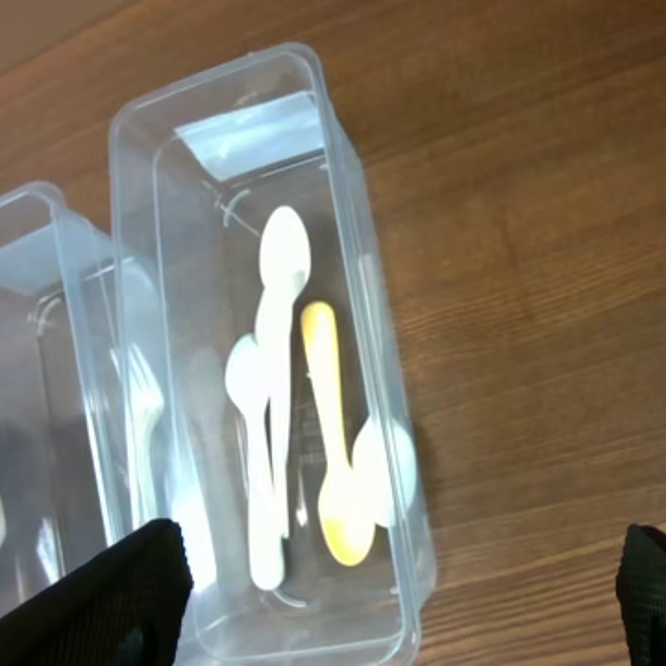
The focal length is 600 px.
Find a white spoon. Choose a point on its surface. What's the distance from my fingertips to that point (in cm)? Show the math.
Where the fingertips would meet: pixel (400, 551), depth ≈ 9.5 cm
White spoon: pixel (245, 363), depth ≈ 39.3 cm
Forward = object depth - fingertip depth = 39.3 - 9.5 = 29.8 cm
Right of the fingertips ≈ -10.2 cm
Down from the fingertips ≈ -1.3 cm
Total distance = √(forward² + right² + down²) = √(29.8² + (-10.2)² + (-1.3)²) = 31.5 cm
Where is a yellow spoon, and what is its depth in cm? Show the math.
Position in the image: (346, 524)
Edges: (306, 307), (355, 566)
Size in pixels = √((355 - 306)² + (566 - 307)²) = 264 px
Physical size ≈ 16.0 cm
Depth = focal length × physical size / size in pixels = 600 × 16.0 / 264 = 36.4 cm
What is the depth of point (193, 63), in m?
0.47
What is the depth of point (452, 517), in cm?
34.9
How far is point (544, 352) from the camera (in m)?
0.35
